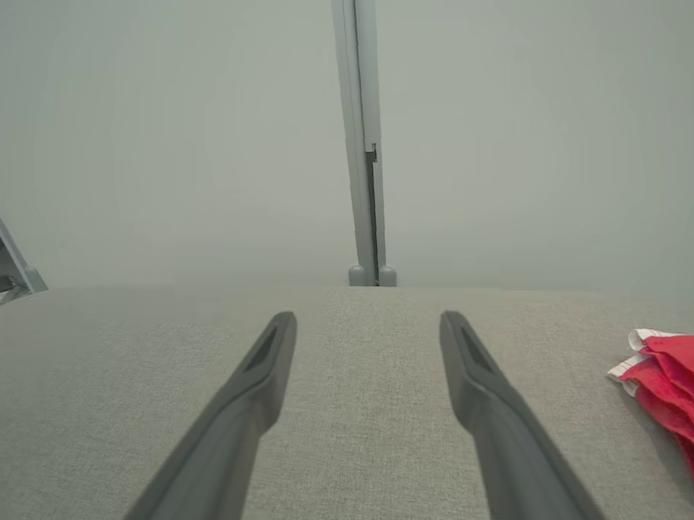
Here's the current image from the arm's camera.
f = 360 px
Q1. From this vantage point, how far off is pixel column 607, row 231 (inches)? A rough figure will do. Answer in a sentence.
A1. The depth of pixel column 607, row 231 is 26 inches.

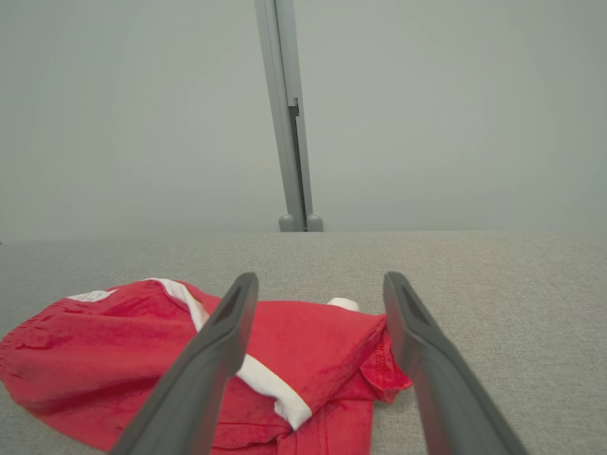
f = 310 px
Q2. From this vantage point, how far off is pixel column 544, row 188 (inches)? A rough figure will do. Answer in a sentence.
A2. The depth of pixel column 544, row 188 is 26 inches.

